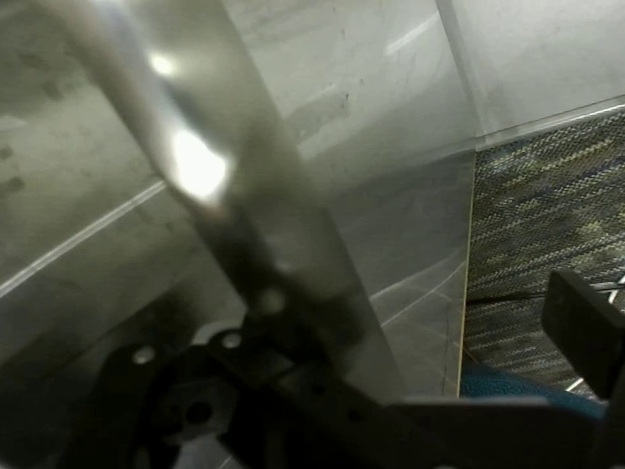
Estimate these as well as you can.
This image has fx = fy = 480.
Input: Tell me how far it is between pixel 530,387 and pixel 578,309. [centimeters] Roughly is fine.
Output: 54 cm
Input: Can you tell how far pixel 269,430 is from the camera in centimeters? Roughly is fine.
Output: 10 cm
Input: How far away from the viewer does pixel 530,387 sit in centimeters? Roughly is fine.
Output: 60 cm
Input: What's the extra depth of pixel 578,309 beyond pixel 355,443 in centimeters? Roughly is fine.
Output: 6 cm
